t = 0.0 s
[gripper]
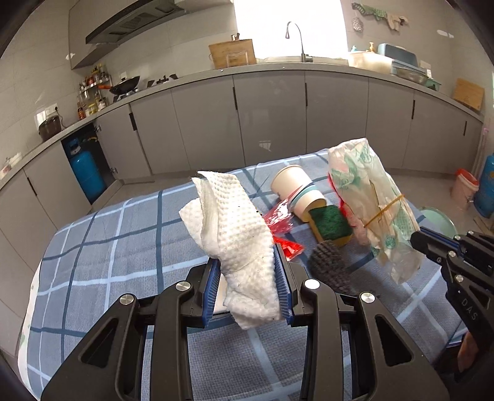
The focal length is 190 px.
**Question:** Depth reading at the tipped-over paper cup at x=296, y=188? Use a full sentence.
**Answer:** The picture puts the tipped-over paper cup at x=296, y=188 at a depth of 30.0 centimetres.

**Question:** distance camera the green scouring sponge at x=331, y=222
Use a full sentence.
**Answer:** The green scouring sponge at x=331, y=222 sits 26.3 centimetres from the camera.

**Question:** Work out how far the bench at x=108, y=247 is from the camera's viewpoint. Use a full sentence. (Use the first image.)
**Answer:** The camera sees the bench at x=108, y=247 at a depth of 30.6 centimetres.

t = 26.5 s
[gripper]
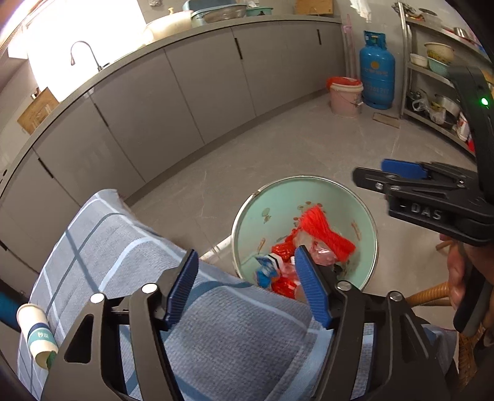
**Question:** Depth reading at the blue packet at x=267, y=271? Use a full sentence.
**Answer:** The camera sees the blue packet at x=267, y=271 at a depth of 36.9 centimetres.

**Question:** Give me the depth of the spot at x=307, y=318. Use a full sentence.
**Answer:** Seen from the camera, the spot at x=307, y=318 lies at a depth of 14.7 centimetres.

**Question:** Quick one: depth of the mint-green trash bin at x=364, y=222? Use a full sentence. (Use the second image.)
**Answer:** The estimated depth of the mint-green trash bin at x=364, y=222 from the camera is 25.4 centimetres.

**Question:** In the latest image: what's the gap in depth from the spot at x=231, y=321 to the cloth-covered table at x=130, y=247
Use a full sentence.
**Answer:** Seen from the camera, the cloth-covered table at x=130, y=247 lies further off than the spot at x=231, y=321 by about 7.0 centimetres.

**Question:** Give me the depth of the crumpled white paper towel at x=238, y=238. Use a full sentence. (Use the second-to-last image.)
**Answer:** The crumpled white paper towel at x=238, y=238 appears at a camera distance of 10.7 centimetres.

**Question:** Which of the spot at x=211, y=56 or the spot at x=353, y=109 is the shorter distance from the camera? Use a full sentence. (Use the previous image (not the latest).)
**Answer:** Measured from the camera, the closer of the spot at x=211, y=56 and the spot at x=353, y=109 is the spot at x=353, y=109.

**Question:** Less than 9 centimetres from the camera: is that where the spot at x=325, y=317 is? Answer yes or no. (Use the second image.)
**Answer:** Yes

